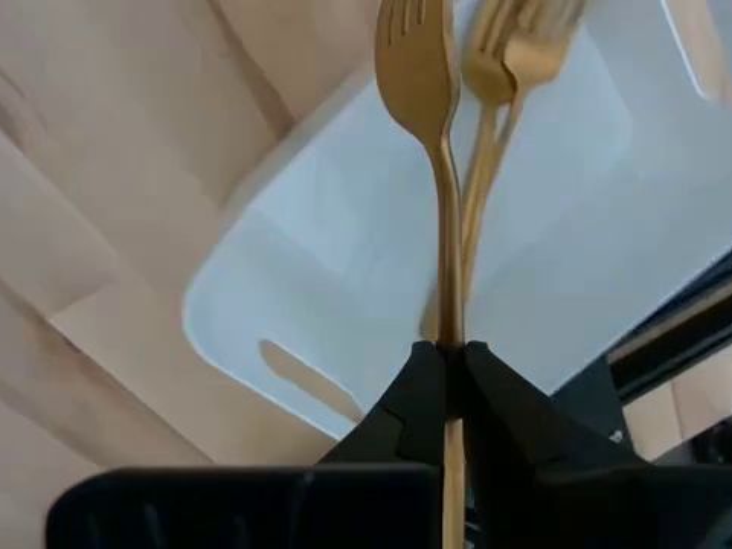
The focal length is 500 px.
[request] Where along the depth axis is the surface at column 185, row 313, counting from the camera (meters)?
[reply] Approximately 0.244 m.
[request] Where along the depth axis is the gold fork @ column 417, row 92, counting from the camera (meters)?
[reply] Approximately 0.098 m.
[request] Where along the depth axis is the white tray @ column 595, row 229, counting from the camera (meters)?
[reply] Approximately 0.266 m.
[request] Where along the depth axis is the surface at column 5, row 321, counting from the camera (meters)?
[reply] Approximately 0.229 m.
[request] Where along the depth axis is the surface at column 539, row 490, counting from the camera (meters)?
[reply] Approximately 0.059 m.
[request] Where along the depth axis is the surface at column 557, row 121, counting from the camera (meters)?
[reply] Approximately 0.232 m.
